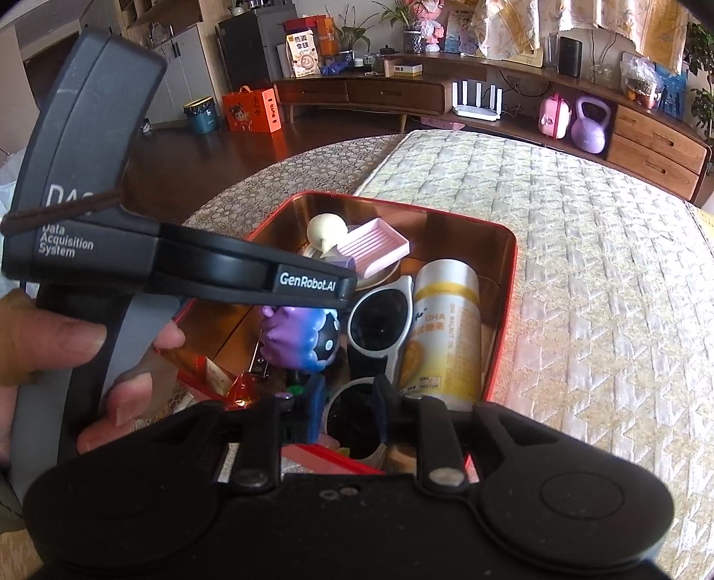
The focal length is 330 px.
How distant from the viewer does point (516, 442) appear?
0.071 meters

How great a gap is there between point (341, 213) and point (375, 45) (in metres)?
2.003

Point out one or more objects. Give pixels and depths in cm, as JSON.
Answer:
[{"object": "white bottle", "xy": [446, 330], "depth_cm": 17.2}]

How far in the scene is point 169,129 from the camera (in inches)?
109.68

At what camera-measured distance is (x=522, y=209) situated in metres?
0.325

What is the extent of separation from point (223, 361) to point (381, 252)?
14.2 cm

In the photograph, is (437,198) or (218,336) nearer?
(218,336)

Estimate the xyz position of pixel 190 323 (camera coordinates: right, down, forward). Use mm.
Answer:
(-104, 12, 200)

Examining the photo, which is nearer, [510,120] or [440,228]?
[440,228]

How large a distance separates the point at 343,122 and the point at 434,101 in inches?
26.36

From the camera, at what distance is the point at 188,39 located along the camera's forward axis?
5.961ft

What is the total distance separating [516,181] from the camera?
14.38 inches

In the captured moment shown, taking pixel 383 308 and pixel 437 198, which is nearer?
pixel 383 308

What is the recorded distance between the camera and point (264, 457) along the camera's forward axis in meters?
0.062

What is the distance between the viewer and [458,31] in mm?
1253

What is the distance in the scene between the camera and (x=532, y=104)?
52.79 inches

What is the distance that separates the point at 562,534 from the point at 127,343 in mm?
150

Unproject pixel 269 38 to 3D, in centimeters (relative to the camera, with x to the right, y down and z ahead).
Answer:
(-52.2, -172.4, 159.9)
